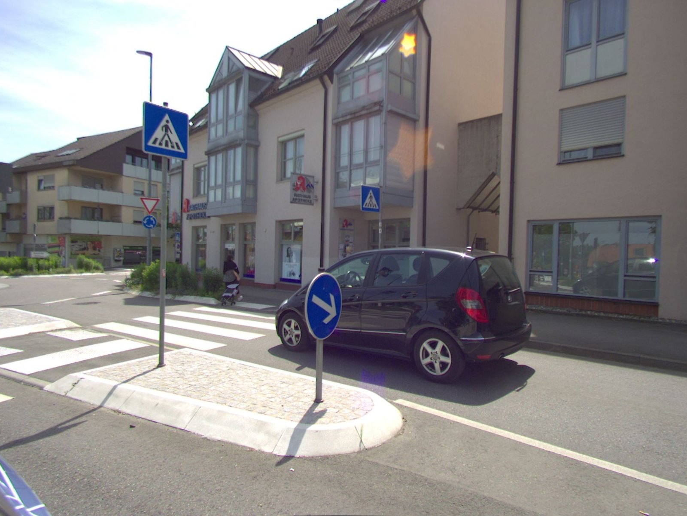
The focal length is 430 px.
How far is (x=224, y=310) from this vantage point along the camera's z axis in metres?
12.0

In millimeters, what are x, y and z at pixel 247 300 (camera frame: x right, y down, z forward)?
(-3196, 1362, 14249)

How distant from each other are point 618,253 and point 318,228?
9075 millimetres

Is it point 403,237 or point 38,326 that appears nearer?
point 38,326

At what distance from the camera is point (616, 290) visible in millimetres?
10053

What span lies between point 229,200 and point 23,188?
35.2m

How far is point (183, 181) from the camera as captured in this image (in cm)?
2407

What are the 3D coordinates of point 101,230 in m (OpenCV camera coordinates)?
(-22.02, -2.44, 38.78)

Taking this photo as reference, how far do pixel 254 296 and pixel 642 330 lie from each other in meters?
11.2

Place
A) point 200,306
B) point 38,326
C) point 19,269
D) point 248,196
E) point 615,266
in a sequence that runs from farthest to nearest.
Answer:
point 19,269 > point 248,196 > point 200,306 > point 615,266 > point 38,326

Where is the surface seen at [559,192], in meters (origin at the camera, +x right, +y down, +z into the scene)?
(5.47, -1.61, 10.87)

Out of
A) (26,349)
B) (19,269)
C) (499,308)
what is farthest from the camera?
(19,269)

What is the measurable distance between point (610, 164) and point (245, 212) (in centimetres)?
1303

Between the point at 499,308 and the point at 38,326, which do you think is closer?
the point at 499,308

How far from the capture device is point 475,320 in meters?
4.69

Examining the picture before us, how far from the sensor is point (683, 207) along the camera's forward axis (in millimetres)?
9042

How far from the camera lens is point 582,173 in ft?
34.4

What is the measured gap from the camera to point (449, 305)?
478 centimetres

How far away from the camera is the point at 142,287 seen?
1689 cm

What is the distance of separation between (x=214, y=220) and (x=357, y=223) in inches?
346

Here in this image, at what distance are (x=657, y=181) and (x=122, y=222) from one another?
42.0 meters

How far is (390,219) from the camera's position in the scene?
1510cm

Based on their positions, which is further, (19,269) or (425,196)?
(19,269)
